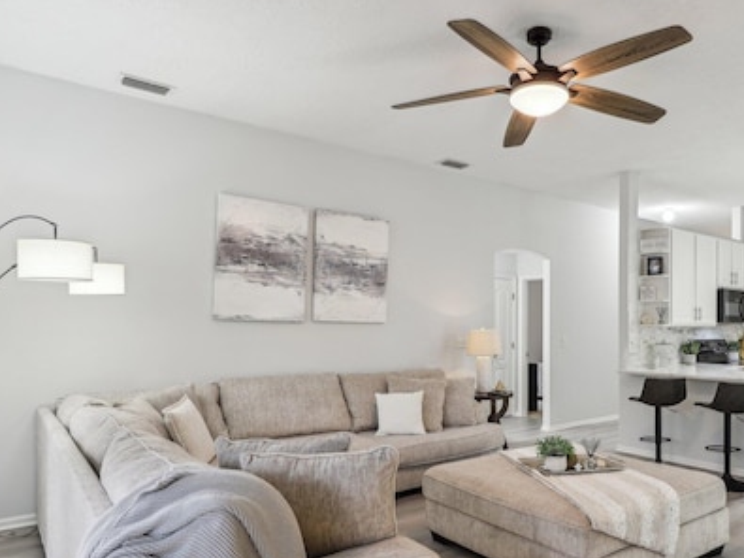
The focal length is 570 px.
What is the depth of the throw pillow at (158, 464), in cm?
192.5
